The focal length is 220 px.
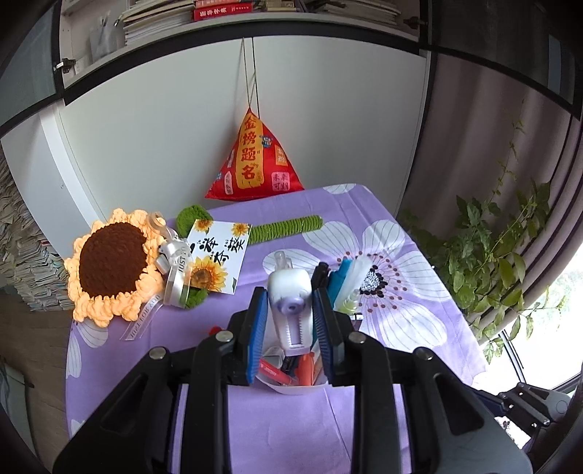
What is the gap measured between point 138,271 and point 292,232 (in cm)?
22.7

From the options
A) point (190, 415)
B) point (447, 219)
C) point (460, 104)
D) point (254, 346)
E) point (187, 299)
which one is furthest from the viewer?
point (447, 219)

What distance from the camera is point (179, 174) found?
0.509 meters

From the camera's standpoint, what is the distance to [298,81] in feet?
1.429

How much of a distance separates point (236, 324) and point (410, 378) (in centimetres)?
7.5

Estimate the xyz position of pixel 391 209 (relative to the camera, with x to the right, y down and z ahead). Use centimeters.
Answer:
(40.2, -11.6, 85.1)

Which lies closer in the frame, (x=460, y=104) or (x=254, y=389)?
(x=254, y=389)

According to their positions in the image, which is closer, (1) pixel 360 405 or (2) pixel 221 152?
(1) pixel 360 405

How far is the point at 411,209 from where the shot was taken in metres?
0.848

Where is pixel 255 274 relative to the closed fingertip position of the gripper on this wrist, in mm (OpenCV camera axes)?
(-48, 12, 158)

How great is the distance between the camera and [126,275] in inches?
8.97

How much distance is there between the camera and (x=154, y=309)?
0.230 metres

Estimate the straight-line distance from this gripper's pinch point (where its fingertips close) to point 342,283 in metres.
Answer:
0.031

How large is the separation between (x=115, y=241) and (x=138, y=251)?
0.125ft

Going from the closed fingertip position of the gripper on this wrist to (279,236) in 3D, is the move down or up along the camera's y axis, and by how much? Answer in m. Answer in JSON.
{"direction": "up", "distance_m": 0.037}

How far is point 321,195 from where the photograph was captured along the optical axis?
40.4cm

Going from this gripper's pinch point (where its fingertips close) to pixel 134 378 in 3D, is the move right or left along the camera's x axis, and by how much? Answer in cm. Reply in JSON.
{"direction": "left", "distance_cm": 5.4}

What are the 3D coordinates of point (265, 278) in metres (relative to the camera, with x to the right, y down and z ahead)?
(-0.035, 0.052, 0.284)

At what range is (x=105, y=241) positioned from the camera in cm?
22.3

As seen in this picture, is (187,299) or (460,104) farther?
(460,104)

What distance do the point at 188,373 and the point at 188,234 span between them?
0.270 m

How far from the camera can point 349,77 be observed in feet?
1.478

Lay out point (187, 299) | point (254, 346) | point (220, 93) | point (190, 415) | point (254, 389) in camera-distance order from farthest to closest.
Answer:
point (220, 93)
point (187, 299)
point (254, 389)
point (254, 346)
point (190, 415)

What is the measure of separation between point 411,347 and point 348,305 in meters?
0.154

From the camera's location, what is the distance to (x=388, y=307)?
24.7cm

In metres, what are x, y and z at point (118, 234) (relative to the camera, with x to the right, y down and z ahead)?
(-0.244, -0.005, 0.243)

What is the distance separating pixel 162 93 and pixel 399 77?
2.042 feet
